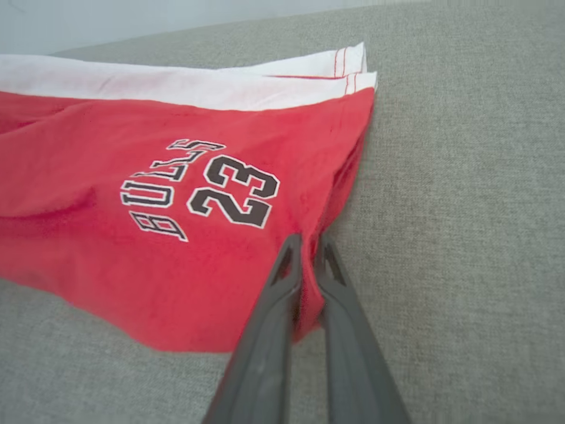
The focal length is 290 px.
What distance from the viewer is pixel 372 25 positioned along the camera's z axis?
0.200 meters

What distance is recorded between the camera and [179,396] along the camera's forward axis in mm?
115

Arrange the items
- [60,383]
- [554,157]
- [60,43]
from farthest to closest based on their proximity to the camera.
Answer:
[60,43]
[60,383]
[554,157]

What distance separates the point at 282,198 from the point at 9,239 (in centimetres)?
13.8

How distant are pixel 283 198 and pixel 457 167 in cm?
8.0

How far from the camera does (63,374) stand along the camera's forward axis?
5.29 inches

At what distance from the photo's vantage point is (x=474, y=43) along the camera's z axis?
16.2 centimetres

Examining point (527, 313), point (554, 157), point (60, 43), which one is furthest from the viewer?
point (60, 43)

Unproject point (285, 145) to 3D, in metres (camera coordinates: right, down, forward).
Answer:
(0.002, -0.031, 0.136)

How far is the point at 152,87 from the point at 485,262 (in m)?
0.193

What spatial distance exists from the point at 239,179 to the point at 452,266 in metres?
0.093

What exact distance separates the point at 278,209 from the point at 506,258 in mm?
90

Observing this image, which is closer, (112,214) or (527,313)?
(527,313)

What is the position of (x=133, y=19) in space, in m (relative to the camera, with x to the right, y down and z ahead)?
(-0.228, -0.297, 0.462)

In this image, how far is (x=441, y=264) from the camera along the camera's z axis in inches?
4.18

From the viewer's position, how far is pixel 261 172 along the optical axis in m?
0.128

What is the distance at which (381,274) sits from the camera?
0.111 meters

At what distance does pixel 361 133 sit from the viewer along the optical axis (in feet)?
0.444

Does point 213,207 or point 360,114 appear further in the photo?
point 360,114

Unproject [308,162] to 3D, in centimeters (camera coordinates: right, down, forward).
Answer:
(1.1, -2.2, 12.5)

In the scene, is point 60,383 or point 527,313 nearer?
point 527,313

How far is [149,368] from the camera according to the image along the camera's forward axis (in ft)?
0.405

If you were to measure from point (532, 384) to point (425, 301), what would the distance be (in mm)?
41
